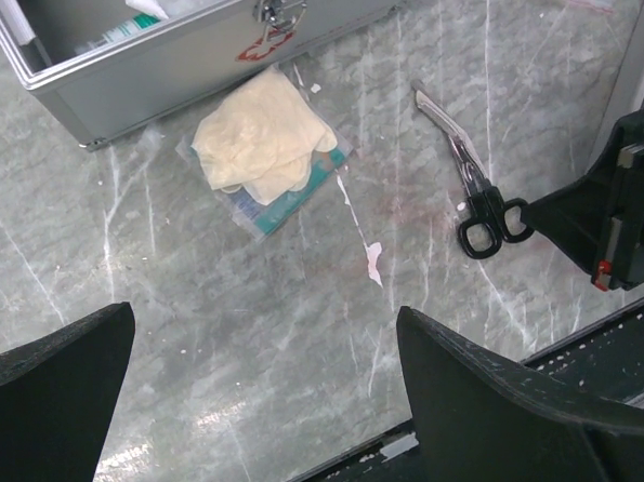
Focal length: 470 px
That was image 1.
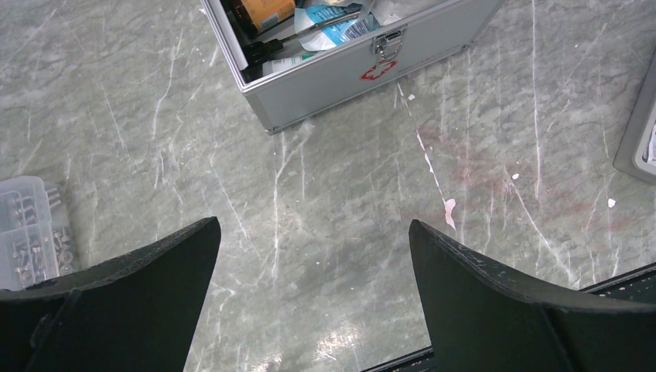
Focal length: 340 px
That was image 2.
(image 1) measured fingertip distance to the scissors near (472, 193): 27.0 cm.
